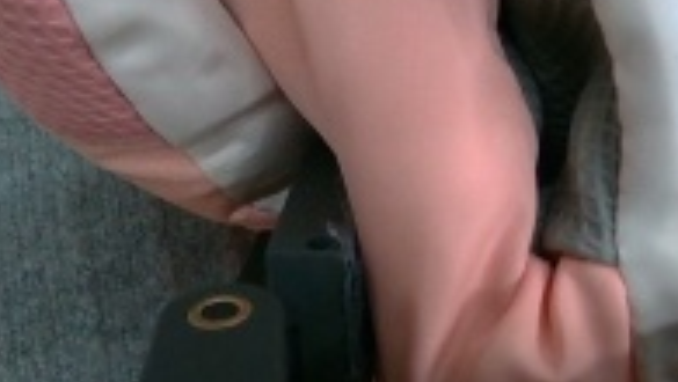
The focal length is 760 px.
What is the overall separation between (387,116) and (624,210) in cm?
2.4

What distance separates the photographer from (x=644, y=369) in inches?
2.80

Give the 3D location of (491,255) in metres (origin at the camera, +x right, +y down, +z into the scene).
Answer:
(0.015, 0.006, 0.071)

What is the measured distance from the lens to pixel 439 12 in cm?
6.9

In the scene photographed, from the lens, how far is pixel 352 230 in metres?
0.08

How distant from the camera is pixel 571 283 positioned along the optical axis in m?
0.07

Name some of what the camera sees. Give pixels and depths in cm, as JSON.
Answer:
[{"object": "mitten", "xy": [467, 144], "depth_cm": 7.0}]

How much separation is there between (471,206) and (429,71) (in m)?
0.01

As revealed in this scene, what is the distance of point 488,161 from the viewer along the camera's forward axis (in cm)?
7.0

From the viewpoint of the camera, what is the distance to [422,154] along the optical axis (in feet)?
0.23

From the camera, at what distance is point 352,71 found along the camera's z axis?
0.236 feet

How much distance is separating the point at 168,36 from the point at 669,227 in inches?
2.08

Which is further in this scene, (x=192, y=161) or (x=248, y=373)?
(x=192, y=161)

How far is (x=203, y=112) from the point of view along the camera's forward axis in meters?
0.08

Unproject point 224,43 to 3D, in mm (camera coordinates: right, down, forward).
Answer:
(-12, -16, 82)
